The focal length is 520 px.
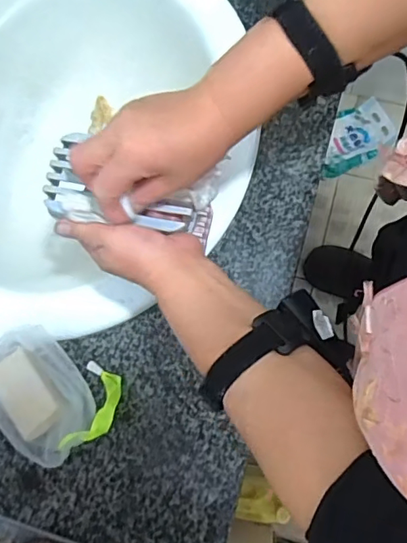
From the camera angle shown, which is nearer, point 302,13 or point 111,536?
point 302,13

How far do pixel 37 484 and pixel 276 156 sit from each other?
42.0 centimetres

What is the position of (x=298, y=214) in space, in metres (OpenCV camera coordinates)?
(0.105, -0.063, 0.560)

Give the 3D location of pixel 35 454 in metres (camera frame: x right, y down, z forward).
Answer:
(-0.159, 0.177, 0.534)

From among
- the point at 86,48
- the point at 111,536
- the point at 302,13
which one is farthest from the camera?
the point at 86,48

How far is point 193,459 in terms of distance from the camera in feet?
1.748

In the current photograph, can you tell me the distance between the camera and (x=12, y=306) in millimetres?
577

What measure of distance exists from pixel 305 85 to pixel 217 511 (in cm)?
40.3

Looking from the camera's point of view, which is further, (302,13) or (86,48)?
(86,48)

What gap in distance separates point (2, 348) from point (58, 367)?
0.059 metres

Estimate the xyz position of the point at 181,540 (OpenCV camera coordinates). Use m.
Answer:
(-0.018, 0.258, 0.518)

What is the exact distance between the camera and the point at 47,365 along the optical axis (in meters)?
0.556

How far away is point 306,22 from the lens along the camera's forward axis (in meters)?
0.336

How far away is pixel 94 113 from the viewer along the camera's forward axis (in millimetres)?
716

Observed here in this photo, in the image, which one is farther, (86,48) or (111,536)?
(86,48)

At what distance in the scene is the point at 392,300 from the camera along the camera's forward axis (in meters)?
0.263

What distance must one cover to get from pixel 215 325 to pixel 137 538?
0.274 m

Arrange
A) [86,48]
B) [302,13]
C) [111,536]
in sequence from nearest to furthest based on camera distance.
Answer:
[302,13] → [111,536] → [86,48]

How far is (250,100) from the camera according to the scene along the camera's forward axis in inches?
14.29

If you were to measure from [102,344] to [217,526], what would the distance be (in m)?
0.214

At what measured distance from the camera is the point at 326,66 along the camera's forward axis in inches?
13.81

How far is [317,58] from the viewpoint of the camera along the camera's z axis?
345mm

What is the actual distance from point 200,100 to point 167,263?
4.81 inches
